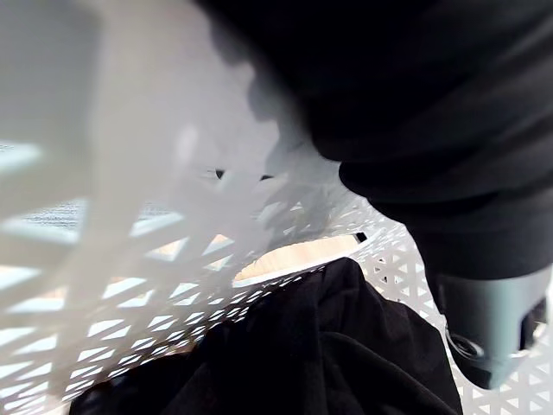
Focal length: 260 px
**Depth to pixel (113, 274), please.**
6.7 cm

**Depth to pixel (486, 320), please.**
8.8 cm

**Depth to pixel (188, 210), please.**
6.2 cm

